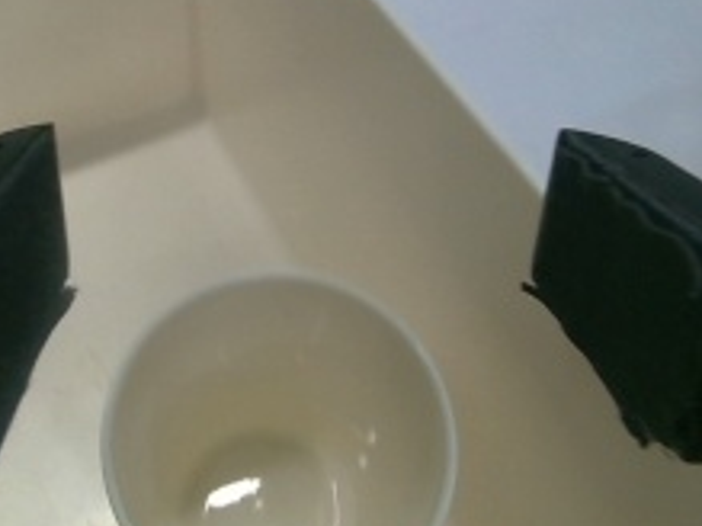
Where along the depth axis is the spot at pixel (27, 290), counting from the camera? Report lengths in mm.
88 mm
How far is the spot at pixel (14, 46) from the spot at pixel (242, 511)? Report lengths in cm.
18.7 cm
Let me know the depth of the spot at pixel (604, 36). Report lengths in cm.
37.8 cm
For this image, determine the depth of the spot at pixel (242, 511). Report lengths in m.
0.229 m
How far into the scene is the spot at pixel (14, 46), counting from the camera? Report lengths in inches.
9.6 in
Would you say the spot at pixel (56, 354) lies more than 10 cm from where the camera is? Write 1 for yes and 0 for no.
1
